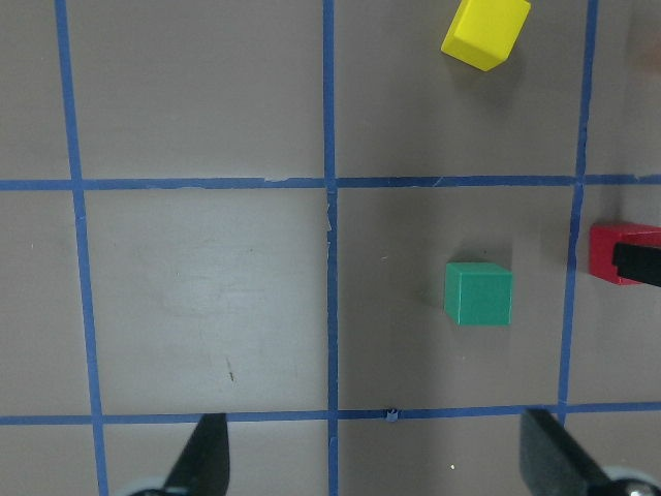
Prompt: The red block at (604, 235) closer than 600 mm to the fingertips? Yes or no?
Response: yes

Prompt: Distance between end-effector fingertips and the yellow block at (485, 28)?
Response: 348 mm

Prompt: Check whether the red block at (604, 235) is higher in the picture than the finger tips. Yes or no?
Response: yes

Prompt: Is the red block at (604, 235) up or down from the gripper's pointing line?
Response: up

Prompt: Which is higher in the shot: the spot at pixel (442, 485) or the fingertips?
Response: the fingertips

